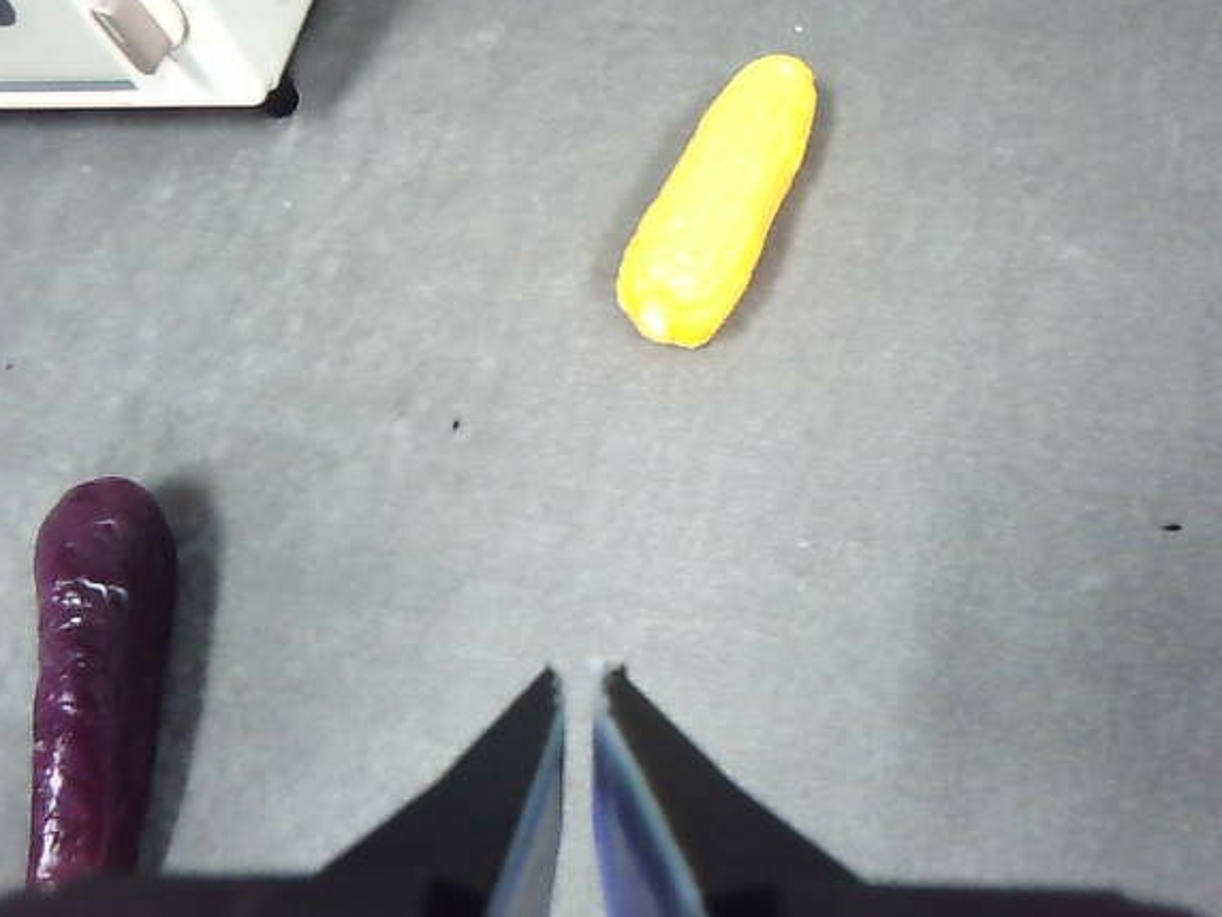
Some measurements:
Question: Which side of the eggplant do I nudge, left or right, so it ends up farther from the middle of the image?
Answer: right

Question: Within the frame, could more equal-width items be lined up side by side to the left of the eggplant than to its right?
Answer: no

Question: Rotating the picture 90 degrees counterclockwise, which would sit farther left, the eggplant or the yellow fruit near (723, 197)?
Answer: the yellow fruit

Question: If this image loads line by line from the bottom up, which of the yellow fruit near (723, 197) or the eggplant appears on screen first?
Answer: the eggplant

